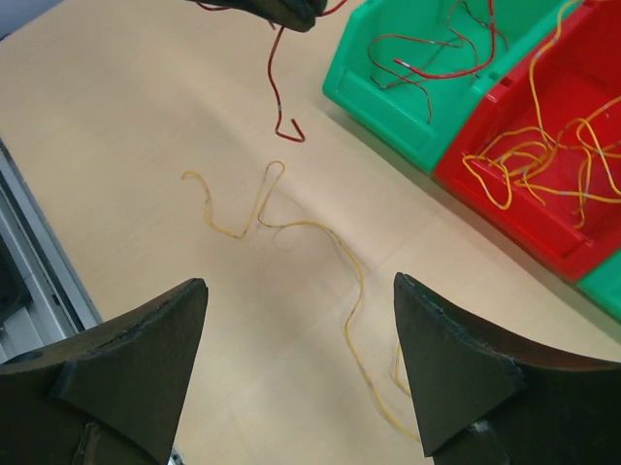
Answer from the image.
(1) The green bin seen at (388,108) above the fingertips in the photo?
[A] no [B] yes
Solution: [B]
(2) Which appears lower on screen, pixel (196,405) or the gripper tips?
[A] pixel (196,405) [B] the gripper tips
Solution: [A]
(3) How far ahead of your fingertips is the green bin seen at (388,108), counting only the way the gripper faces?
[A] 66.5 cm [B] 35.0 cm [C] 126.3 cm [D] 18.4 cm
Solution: [D]
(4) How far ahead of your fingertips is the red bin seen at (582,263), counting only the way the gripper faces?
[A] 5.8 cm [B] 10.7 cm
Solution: [A]
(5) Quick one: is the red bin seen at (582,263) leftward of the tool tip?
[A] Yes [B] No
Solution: [B]
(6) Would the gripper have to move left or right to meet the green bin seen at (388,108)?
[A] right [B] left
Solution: [A]
